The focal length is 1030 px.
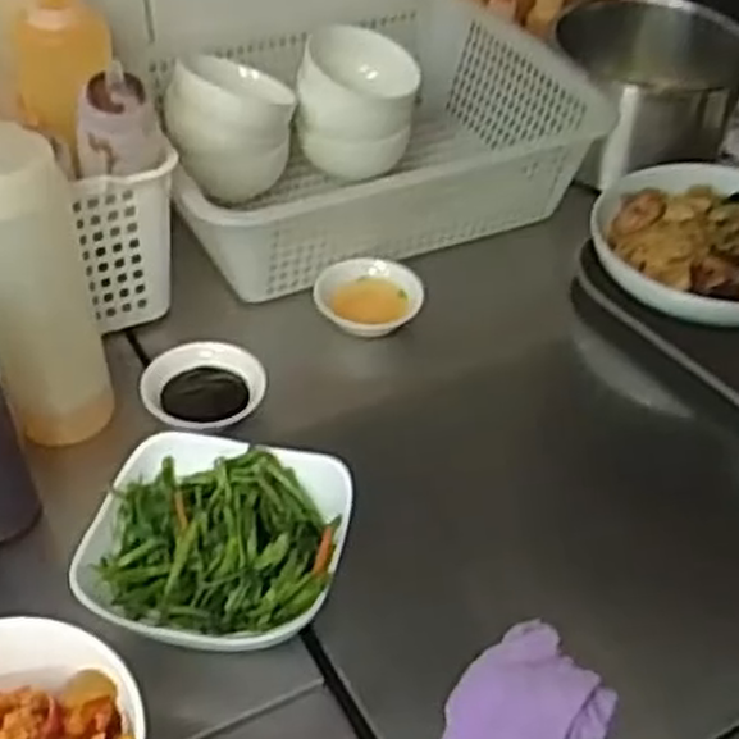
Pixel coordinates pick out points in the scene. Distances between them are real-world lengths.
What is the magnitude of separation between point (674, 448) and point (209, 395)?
358 millimetres

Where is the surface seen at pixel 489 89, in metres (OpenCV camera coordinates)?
(0.121, -0.281, 1.044)

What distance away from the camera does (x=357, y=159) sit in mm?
973

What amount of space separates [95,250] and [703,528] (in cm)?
49.8

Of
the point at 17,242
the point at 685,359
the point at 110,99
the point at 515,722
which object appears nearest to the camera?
the point at 515,722

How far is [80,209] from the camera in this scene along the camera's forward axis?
0.721m

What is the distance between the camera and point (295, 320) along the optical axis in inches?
33.31

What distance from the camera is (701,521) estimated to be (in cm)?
77.6

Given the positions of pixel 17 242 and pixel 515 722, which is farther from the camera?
pixel 17 242

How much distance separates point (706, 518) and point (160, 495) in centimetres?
40.9

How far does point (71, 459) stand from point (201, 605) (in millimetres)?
206

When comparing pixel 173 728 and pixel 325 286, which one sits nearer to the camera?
pixel 173 728

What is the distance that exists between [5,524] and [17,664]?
0.154 meters

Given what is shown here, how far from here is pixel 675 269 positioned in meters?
0.832

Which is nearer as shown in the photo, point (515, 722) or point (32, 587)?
point (515, 722)

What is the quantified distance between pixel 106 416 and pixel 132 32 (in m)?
0.387

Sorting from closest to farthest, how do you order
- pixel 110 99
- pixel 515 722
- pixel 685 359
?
pixel 515 722 < pixel 110 99 < pixel 685 359

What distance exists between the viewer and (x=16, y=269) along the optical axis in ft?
2.088

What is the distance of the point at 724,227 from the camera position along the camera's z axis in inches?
33.14

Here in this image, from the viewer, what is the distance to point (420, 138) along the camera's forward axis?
43.99 inches

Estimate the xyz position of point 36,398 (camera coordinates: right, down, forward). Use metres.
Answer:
(-0.221, 0.020, 0.685)

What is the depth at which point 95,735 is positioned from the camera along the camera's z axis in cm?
50.9

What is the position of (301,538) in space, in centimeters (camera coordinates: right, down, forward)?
(-4.1, 10.2, 61.6)
